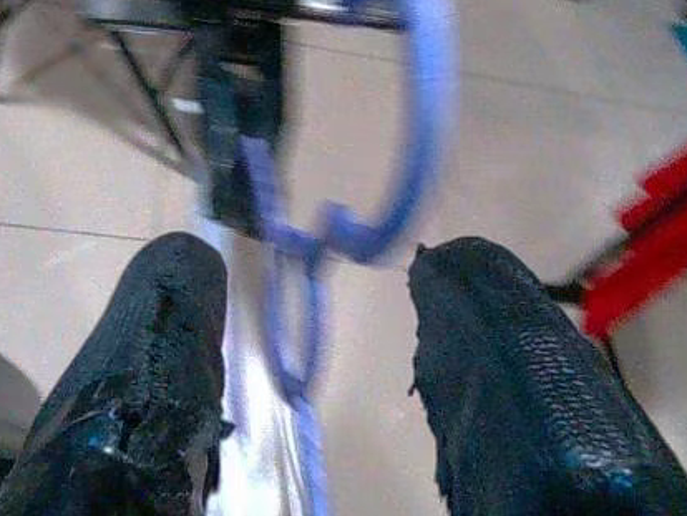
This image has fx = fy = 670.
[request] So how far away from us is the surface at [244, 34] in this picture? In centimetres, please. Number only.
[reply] 21.9
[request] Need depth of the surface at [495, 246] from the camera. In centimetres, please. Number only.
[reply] 9.1
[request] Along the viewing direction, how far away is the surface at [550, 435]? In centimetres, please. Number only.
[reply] 6.5
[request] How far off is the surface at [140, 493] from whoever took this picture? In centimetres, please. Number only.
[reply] 6.1
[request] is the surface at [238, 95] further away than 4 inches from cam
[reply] yes
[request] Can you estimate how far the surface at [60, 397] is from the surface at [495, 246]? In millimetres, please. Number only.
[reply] 57
